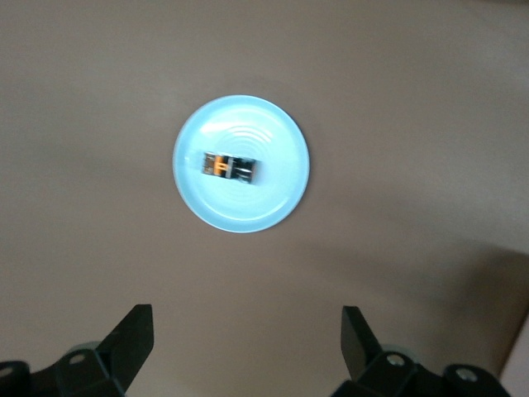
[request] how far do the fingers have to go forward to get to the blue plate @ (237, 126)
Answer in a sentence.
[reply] Only counting the approach direction, the blue plate @ (237, 126) is forward of the fingertip plane by 28.8 cm.
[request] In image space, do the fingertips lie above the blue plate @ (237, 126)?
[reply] No.
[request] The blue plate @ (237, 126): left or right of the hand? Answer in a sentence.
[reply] In the photo, the blue plate @ (237, 126) is found to the left of the gripper.
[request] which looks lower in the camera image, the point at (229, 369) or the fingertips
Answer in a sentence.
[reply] In the camera image, the point at (229, 369) appears lower than the fingertips.
